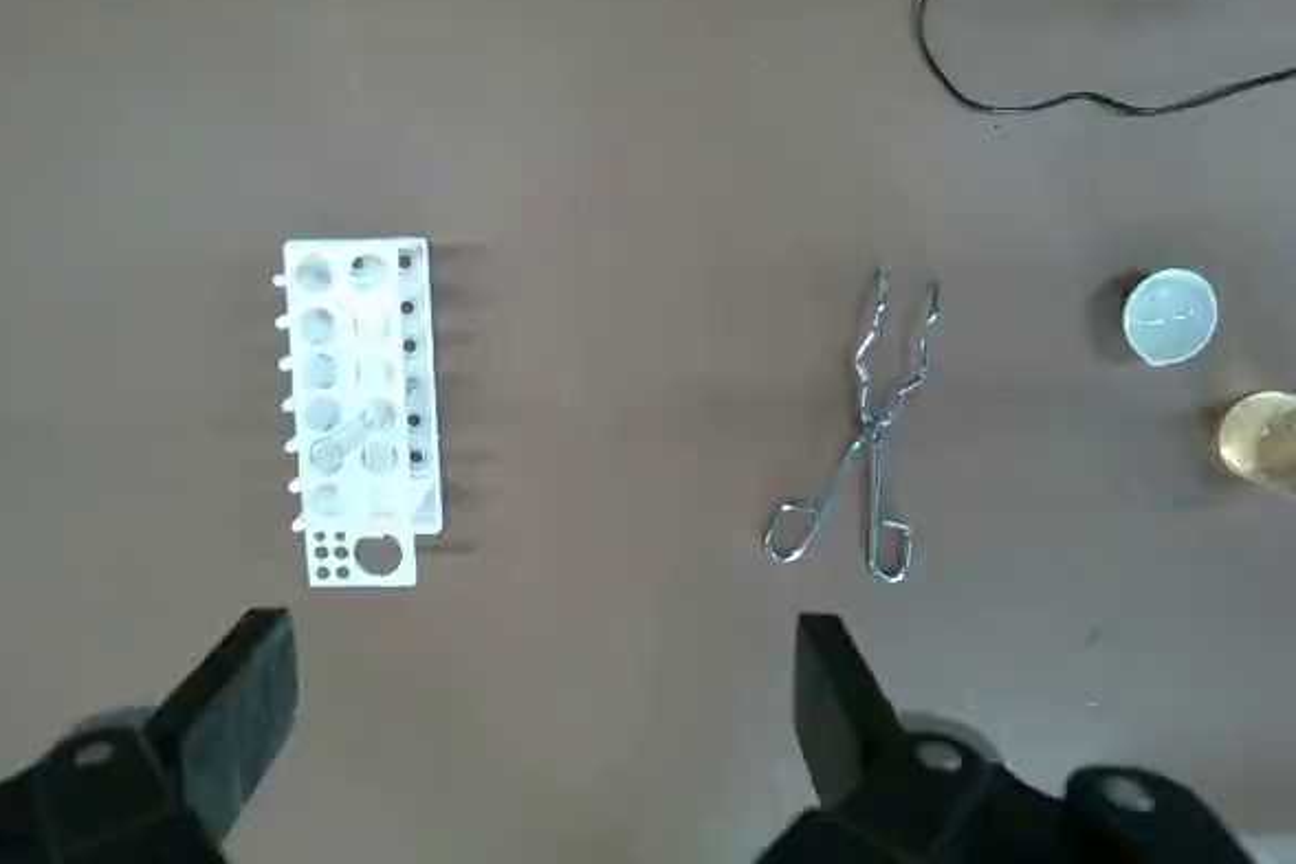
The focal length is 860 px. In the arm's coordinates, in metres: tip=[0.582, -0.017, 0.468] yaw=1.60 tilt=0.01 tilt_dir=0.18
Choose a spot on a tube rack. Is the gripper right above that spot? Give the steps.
Tube rack: at (355, 414)
Going straight down, the gripper lands at: (594, 329)
Error right in the picture ≈ -0.149 m
Error up in the picture ≈ -0.044 m
Picture right, in the arm's axes = (cos(yaw), sin(yaw)) = (cos(1.60), sin(1.60)) = (-0.029, 1.000)
Picture up, in the arm's axes = (-sin(yaw), cos(yaw)) = (-1.000, -0.029)
Move = error right * picture right + error up * picture up = -0.149 * (-0.029, 1.000) + (-0.044) * (-1.000, -0.029) = (0.048, -0.148) m
New position = tip + move = (0.582, -0.017) + (0.048, -0.148) = (0.630, -0.165) m
Length of the move = sqrt(0.048^2 + (-0.148)^2) = 0.156 m
Lined up (within 0.02 m)? 0.156 >= 0.02, so no
